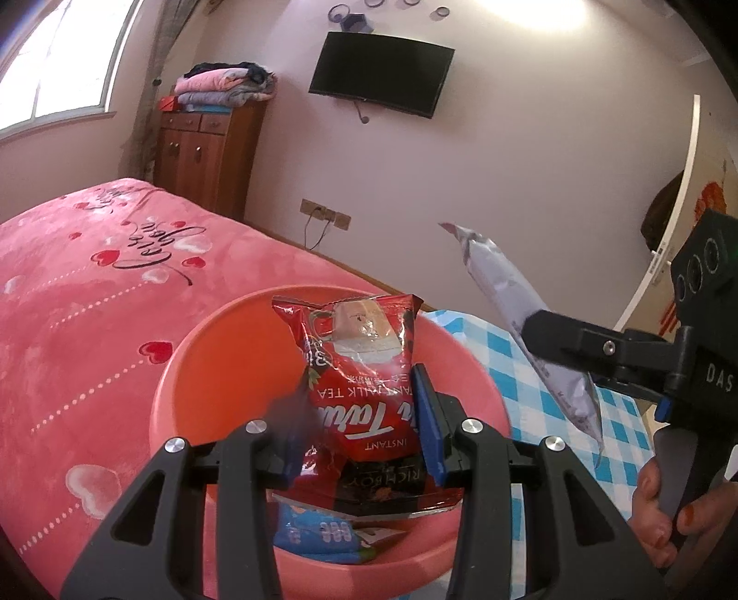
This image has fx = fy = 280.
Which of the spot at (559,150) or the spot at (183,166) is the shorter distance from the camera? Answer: The spot at (559,150) is closest.
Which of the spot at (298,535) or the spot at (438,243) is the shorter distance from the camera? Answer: The spot at (298,535) is closest.
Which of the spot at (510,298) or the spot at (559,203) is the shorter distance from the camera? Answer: The spot at (510,298) is closest.
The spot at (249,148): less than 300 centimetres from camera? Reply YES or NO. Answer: YES
